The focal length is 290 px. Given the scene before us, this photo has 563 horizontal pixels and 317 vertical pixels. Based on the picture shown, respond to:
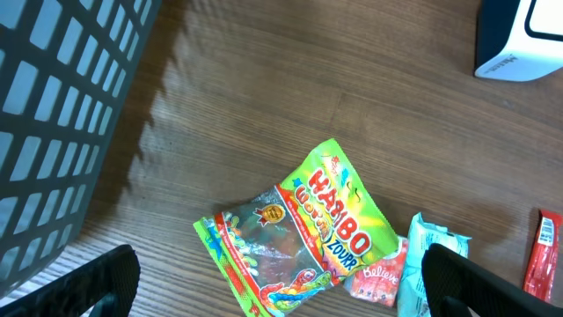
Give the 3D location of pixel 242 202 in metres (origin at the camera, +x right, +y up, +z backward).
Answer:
(-0.044, -0.048, -0.318)

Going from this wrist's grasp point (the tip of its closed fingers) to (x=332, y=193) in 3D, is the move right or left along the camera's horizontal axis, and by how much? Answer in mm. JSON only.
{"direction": "right", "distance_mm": 52}

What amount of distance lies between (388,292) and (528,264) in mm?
204

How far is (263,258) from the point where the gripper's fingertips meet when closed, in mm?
198

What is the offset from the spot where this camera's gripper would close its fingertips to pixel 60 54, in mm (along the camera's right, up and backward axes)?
(-129, 95, -70)

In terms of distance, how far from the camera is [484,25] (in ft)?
1.156

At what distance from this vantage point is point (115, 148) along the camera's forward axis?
305 mm

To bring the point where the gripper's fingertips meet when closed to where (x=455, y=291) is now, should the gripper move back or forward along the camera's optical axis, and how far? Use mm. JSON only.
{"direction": "back", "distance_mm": 17}

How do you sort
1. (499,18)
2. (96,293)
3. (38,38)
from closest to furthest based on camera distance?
(96,293) → (38,38) → (499,18)

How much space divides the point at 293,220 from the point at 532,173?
324 mm

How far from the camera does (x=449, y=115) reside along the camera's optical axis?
35.4 cm

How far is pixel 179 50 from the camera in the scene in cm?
31.9

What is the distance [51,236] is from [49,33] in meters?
0.159

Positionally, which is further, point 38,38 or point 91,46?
point 91,46

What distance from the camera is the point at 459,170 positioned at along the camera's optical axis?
0.352 metres

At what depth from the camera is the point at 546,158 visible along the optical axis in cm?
36.8

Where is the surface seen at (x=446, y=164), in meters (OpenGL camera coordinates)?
(0.203, -0.006, -0.350)

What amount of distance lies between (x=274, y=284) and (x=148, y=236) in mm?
144

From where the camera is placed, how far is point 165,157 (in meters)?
0.311

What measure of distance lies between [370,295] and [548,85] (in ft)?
1.182

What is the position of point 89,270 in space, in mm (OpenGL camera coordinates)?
(-50, -29, -74)

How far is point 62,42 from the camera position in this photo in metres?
0.165

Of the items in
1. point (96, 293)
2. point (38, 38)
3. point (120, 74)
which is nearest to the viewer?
point (96, 293)

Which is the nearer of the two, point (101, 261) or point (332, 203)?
point (101, 261)

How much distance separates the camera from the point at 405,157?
1.130 ft

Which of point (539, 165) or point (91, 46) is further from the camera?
point (539, 165)

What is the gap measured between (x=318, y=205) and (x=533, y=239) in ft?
0.974
